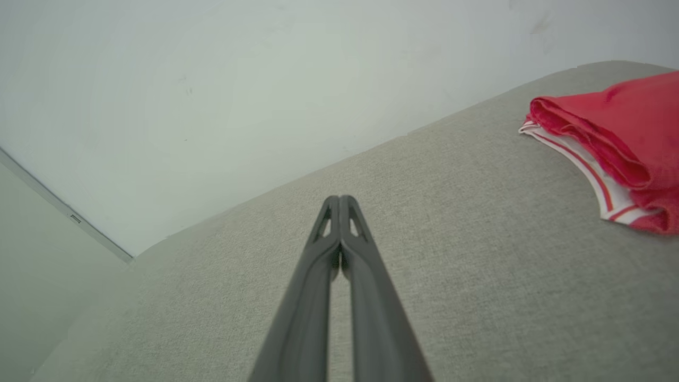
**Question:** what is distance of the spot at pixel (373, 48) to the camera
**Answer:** 54.7 cm

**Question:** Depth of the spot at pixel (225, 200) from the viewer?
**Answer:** 81.2 cm

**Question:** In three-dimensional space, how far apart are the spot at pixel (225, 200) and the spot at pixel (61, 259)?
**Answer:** 62.4 cm

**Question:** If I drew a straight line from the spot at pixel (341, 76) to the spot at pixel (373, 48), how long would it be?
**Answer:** 8.9 cm

